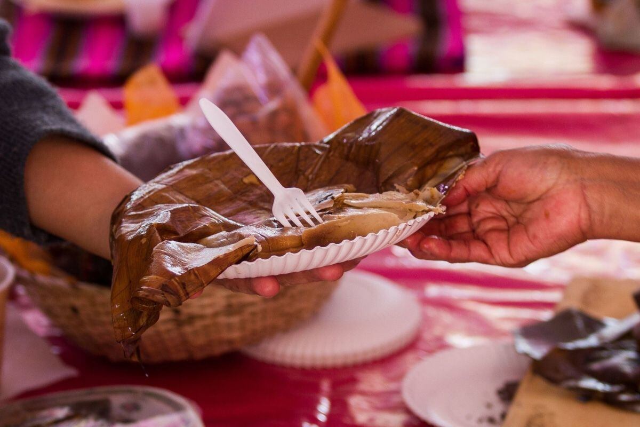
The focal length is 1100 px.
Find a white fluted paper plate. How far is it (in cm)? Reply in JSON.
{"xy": [325, 252], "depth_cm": 77.7}
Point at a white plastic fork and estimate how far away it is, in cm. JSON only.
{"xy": [261, 171], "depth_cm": 84.5}
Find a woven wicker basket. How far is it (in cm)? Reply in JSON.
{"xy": [178, 324], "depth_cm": 100.2}
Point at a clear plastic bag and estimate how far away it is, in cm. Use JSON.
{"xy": [244, 105], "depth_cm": 123.5}
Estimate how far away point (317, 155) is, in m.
0.923
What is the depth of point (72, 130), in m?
0.954
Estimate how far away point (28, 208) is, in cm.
95.7
